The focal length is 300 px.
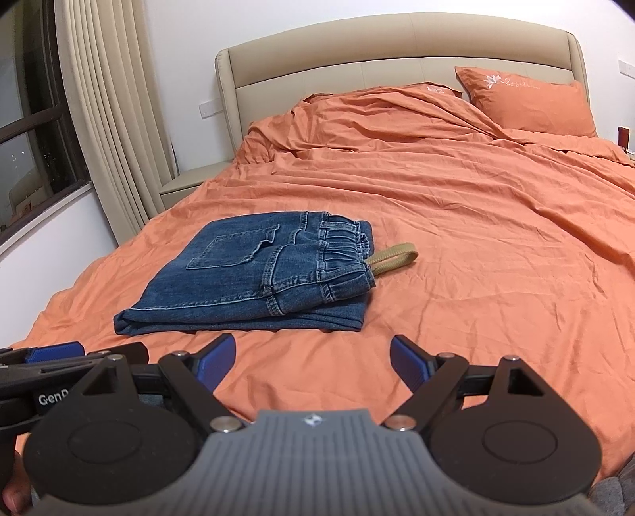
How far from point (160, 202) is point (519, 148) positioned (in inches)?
63.50

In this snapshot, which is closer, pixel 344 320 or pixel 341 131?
pixel 344 320

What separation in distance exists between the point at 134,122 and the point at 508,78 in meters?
1.748

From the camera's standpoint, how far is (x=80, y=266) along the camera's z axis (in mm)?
1088

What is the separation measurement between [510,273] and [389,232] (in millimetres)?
194

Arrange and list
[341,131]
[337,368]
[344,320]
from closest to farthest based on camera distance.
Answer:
[337,368] < [344,320] < [341,131]

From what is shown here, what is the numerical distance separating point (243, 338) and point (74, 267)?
130.1 centimetres

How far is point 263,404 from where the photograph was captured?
22.7cm

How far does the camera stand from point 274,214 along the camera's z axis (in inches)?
19.31

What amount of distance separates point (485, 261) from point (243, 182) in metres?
0.622

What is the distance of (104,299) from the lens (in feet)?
1.383

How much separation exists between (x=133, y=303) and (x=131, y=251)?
216mm

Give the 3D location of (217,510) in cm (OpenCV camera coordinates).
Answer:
(-1.5, 3.7, 3.2)

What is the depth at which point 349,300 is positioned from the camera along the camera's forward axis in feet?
1.028

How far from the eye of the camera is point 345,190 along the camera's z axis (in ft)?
1.892

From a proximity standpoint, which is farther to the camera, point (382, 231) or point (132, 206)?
point (132, 206)

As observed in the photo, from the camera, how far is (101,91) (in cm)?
91.2

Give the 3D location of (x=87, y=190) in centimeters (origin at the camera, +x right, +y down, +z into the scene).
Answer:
(-113.5, -38.0, 110.3)

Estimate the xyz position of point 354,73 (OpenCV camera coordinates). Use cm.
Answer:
(17.4, -87.1, 111.1)

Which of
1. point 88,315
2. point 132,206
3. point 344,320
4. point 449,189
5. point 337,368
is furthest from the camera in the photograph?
point 132,206

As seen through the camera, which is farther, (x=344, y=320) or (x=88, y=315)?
(x=88, y=315)

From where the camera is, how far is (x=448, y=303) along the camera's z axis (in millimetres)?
283

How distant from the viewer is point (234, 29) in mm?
1120
